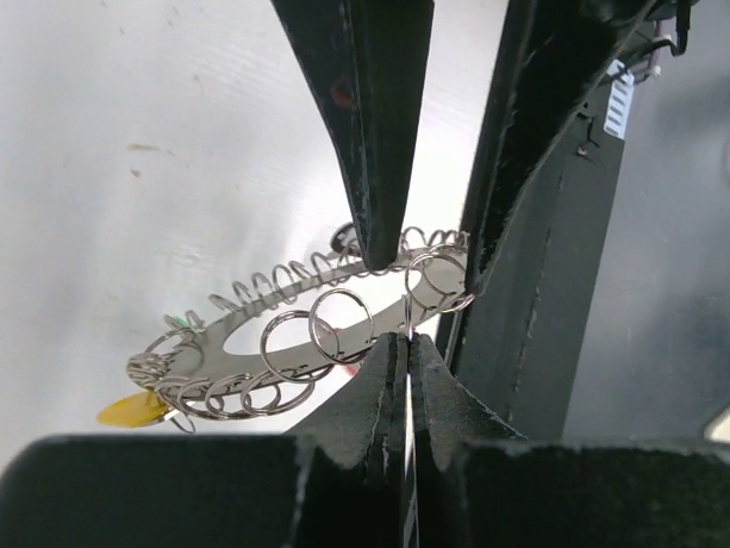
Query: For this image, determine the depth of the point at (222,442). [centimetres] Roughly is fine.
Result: ~3 centimetres
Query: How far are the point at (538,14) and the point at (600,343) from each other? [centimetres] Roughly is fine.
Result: ~46 centimetres
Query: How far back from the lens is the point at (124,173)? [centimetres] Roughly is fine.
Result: ~33 centimetres
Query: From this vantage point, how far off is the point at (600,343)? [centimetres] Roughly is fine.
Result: ~48 centimetres
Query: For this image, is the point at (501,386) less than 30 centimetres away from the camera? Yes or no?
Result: No
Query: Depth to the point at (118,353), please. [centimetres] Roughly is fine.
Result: ~33 centimetres
